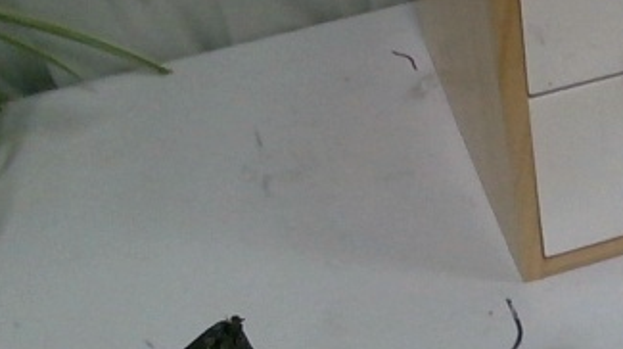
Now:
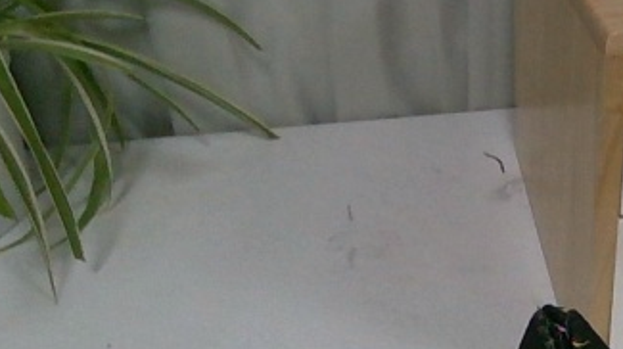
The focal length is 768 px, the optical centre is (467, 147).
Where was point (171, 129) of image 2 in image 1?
[51, 82]
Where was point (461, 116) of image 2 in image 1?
[363, 16]
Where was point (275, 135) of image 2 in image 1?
[166, 70]
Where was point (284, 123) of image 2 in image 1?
[175, 55]
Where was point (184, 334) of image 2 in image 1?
[97, 298]
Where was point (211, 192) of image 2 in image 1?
[106, 142]
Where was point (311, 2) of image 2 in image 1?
out of view
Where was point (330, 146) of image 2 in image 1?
[228, 71]
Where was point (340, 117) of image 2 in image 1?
[234, 39]
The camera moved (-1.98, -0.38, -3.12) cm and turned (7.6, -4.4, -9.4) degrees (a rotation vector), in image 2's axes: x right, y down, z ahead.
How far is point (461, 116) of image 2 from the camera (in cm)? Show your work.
Match in image 1: (363, 16)
Lens distortion: small
Without the rotation = (363, 16) rotated by (-7.6, 4.4, 9.4) degrees = (437, 109)
Disparity in x = 437 − 461 = -24 px
Pixels from centre = 437 − 467 = -30 px
Depth = (focal length × move right − pixels from centre × move ahead) ÷ disparity = (768 × (-1.98) − (-30) × (-3.12)) ÷ (-24) = (-1520.64 − 93.6) ÷ (-24) = -1614.24 ÷ (-24) = 67.3 cm
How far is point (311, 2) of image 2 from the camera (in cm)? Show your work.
Match in image 1: out of view, so can't triangulate
Estimated depth ≈ 61.1 cm
